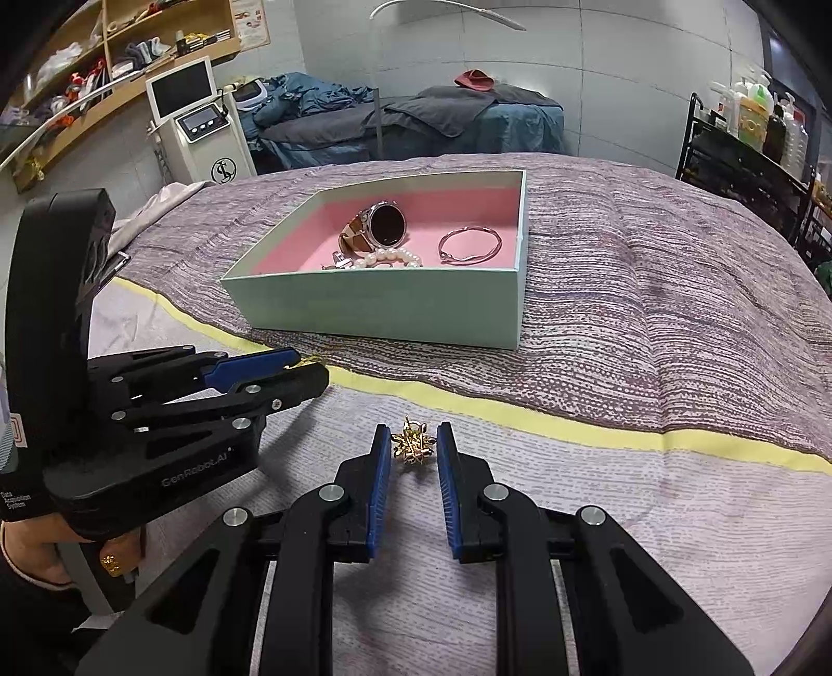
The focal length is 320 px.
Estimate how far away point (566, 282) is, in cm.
18.8
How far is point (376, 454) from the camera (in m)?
0.099
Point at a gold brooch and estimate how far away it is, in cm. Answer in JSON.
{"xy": [412, 441], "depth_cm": 12.5}
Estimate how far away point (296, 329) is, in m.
0.208
